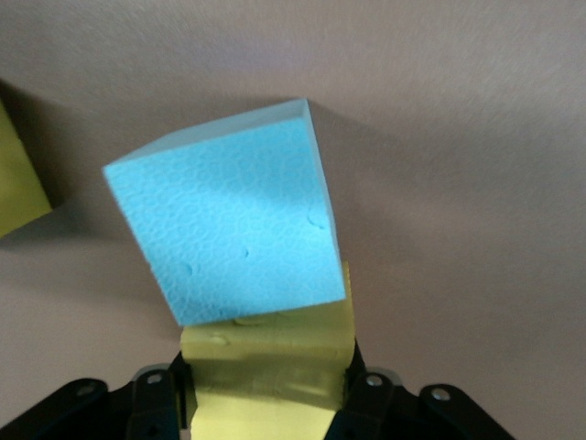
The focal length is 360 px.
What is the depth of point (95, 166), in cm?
16.5
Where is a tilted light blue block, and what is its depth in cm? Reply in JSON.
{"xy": [229, 221], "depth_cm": 10.6}
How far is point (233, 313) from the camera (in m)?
0.120
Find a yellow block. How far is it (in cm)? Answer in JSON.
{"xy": [265, 366], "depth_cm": 12.6}
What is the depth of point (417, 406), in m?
0.109
